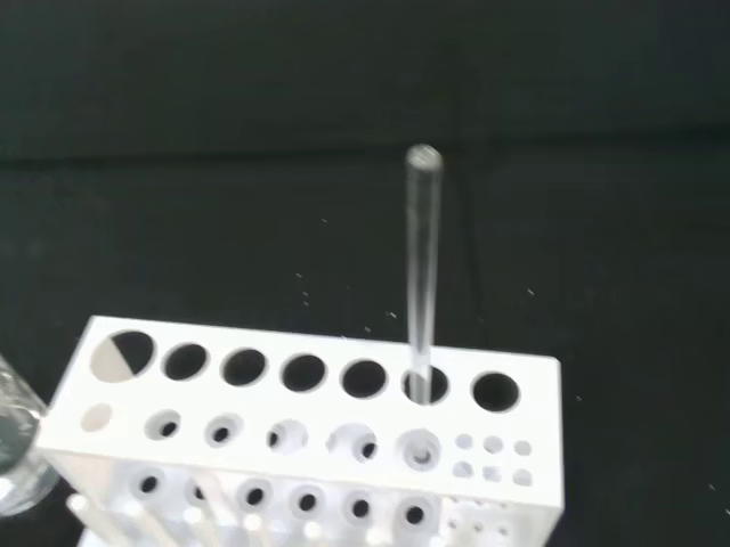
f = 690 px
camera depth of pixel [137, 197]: 52.1 cm
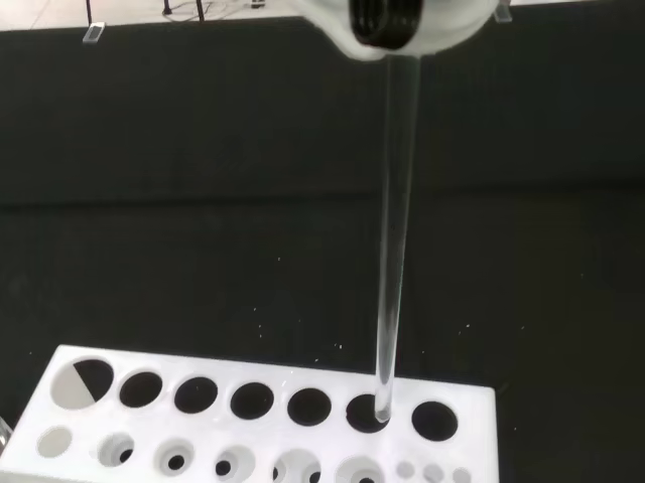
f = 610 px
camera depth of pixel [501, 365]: 41.2 cm
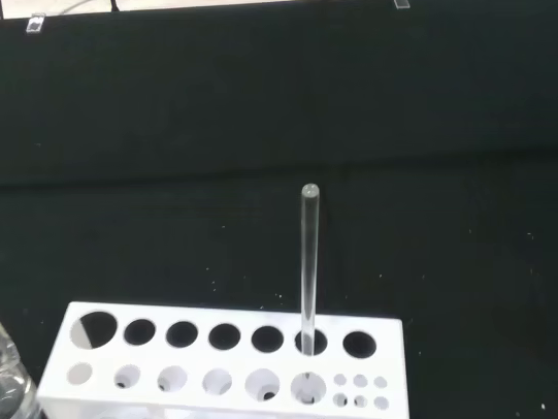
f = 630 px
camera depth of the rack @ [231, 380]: 40.3 cm
